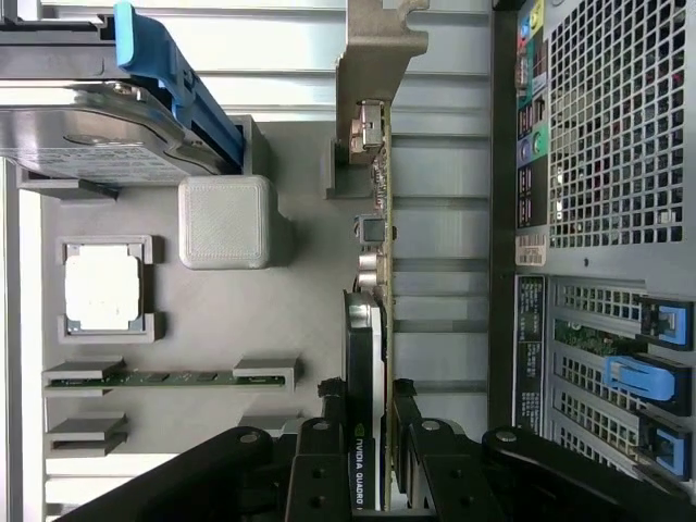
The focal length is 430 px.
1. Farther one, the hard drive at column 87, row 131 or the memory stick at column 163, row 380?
Farther: the memory stick
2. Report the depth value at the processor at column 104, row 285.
The processor at column 104, row 285 sits about 25.2 centimeters away.
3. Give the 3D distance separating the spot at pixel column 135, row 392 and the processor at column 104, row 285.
Roughly 7.1 centimeters in a straight line.
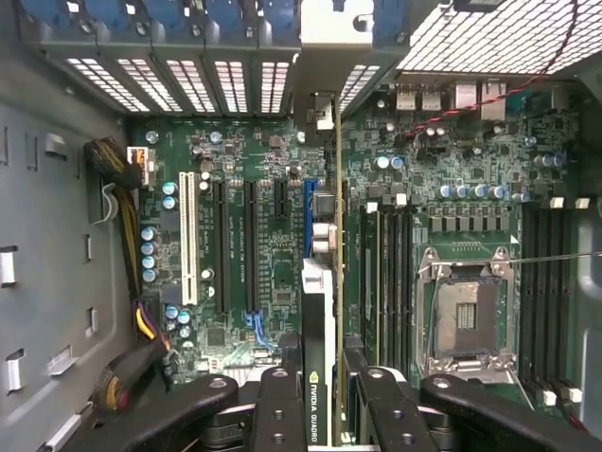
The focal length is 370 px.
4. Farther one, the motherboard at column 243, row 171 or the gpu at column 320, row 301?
Farther: the motherboard
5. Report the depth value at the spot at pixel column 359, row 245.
The spot at pixel column 359, row 245 sits about 26.3 centimeters away.
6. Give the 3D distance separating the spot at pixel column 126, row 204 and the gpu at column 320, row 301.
Roughly 15.2 centimeters in a straight line.
